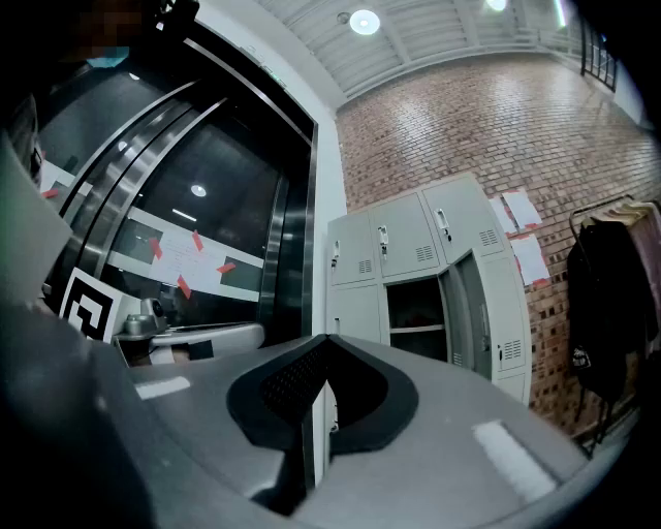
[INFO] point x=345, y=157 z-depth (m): 1.81
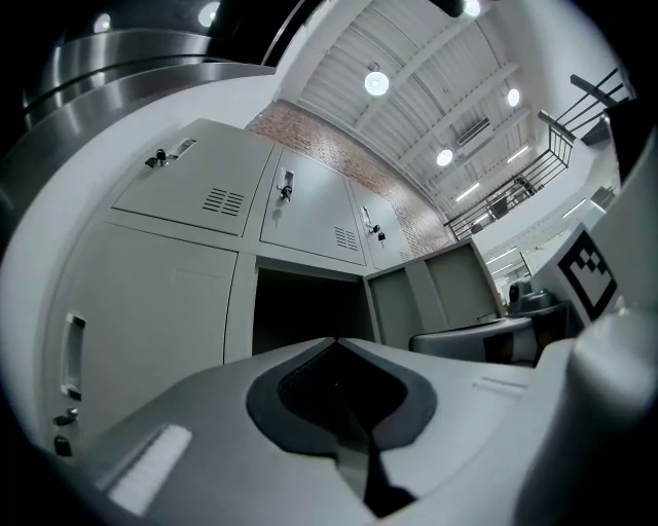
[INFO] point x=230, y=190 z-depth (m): 0.27
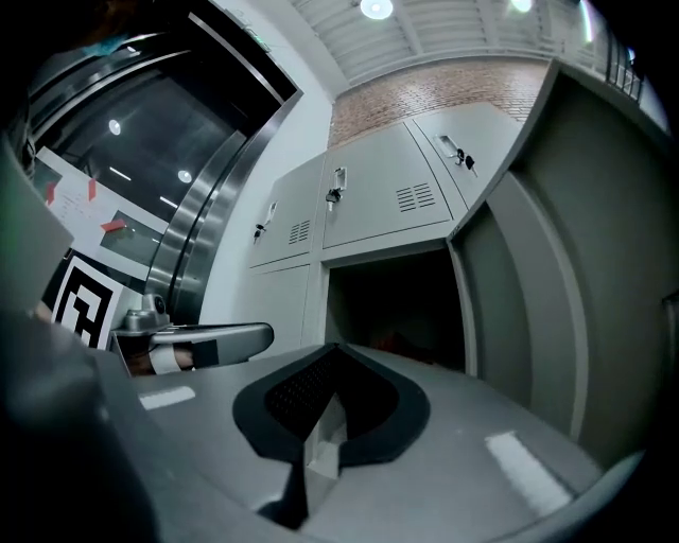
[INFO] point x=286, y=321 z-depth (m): 0.32
